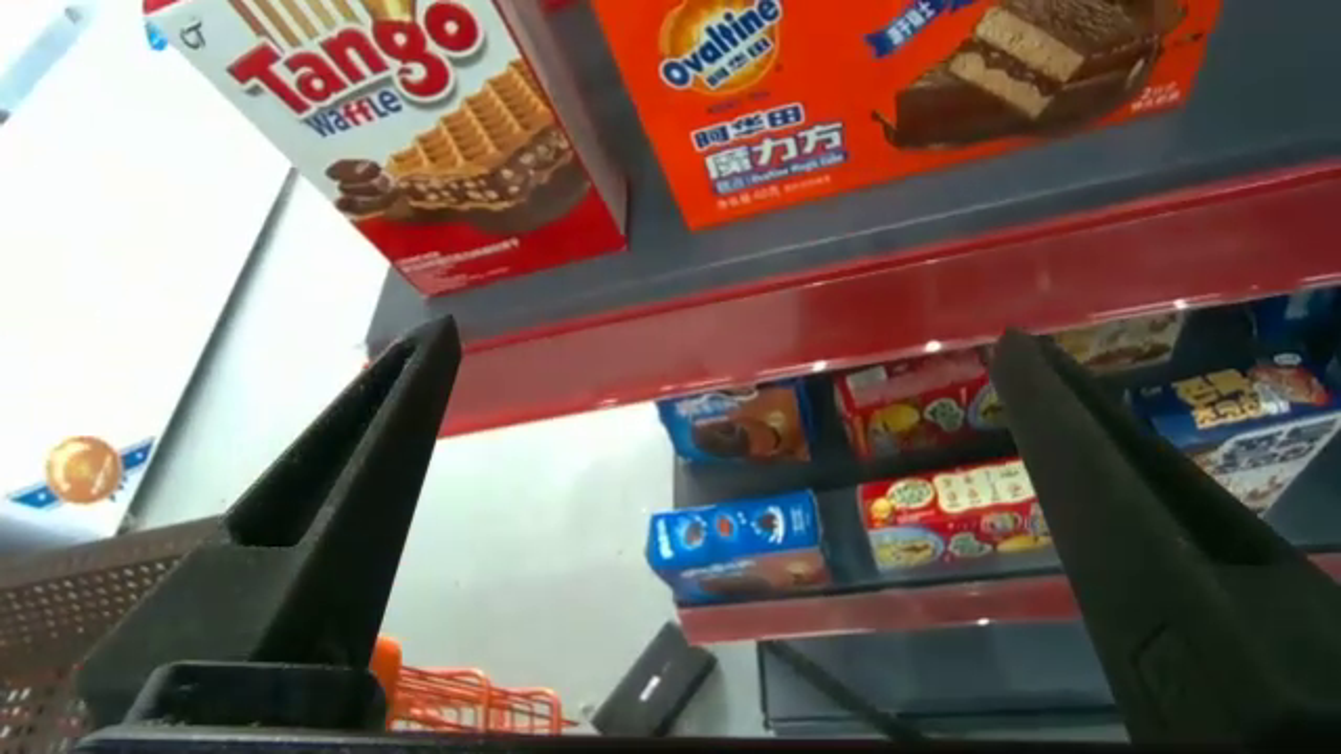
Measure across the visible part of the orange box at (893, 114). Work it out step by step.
Actual size ≈ 16.7 cm
Endpoints: (642, 114), (1145, 114)
Size in pixels = 1145 - 642 = 503 px
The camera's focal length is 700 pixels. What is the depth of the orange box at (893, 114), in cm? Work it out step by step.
Depth = focal length · actual size / size in pixels = 700 · 16.7 / 503 = 23.2 cm
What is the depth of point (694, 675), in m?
1.036
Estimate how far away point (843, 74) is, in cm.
21.4
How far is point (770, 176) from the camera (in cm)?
24.7
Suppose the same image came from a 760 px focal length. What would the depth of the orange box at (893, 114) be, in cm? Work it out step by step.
Depth = focal length · actual size / size in pixels = 760 · 16.7 / 503 = 25.2 cm
